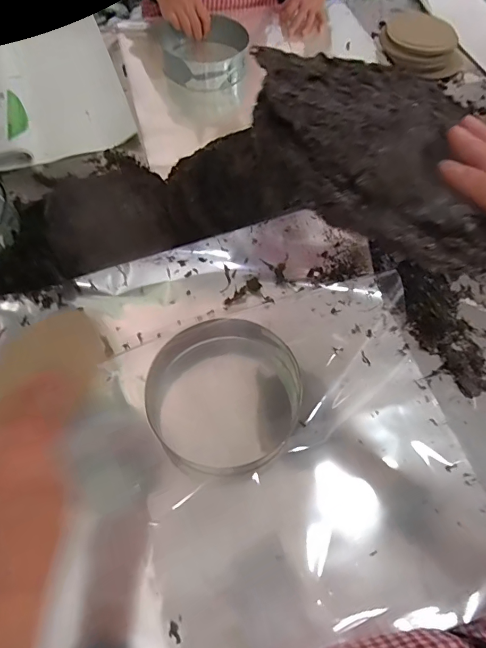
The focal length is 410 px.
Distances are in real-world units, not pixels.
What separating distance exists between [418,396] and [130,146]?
2.024 ft

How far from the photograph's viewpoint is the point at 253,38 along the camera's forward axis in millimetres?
995

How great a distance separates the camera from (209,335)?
0.49 metres

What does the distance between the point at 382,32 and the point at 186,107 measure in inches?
18.25

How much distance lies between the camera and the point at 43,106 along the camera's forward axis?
29.63 inches

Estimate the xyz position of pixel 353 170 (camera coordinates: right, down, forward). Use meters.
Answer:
(0.057, -0.079, 0.214)

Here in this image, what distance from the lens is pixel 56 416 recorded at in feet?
1.00

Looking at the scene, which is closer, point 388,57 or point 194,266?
point 194,266

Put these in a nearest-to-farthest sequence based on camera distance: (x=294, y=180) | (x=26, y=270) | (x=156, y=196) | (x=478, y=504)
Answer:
(x=294, y=180) → (x=478, y=504) → (x=26, y=270) → (x=156, y=196)

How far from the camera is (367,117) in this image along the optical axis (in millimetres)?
241

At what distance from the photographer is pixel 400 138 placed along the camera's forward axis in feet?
0.78

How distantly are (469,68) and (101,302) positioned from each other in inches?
35.47

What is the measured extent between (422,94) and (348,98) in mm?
85

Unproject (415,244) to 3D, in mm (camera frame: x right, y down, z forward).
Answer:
(86, -40, 207)

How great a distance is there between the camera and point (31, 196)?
66.2 cm

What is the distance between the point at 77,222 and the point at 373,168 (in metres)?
0.49

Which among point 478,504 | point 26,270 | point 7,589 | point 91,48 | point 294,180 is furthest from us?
point 91,48

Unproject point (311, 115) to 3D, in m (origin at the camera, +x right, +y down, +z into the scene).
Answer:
(0.039, -0.119, 0.237)

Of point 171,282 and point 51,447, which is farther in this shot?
point 171,282

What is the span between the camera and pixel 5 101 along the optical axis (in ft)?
2.33

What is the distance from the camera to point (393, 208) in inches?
8.39

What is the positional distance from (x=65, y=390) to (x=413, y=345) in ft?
1.40

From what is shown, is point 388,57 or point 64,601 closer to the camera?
point 64,601
